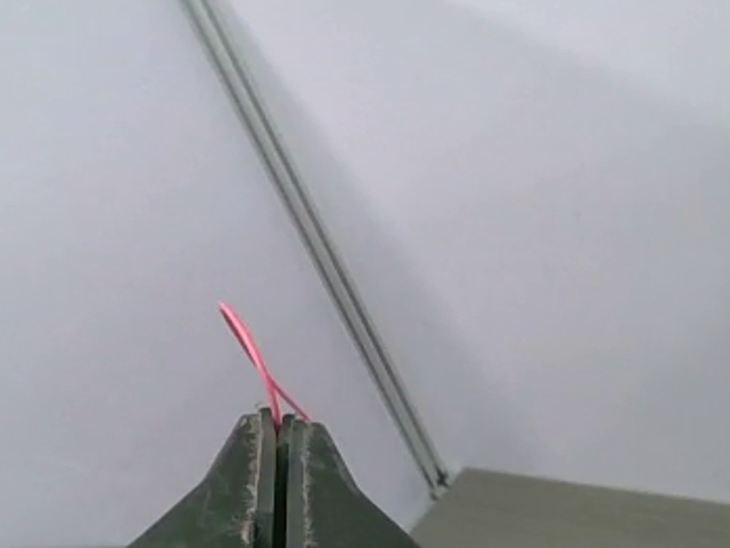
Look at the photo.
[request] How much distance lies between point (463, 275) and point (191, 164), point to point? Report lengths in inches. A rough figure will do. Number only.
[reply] 14
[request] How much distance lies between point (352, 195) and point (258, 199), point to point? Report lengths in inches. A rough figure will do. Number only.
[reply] 5
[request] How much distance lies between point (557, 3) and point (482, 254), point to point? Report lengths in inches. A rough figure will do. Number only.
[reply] 12
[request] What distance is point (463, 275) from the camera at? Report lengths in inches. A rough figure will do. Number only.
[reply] 40
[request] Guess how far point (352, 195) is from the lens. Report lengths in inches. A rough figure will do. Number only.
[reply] 42
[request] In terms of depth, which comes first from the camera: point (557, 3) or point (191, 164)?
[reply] point (557, 3)
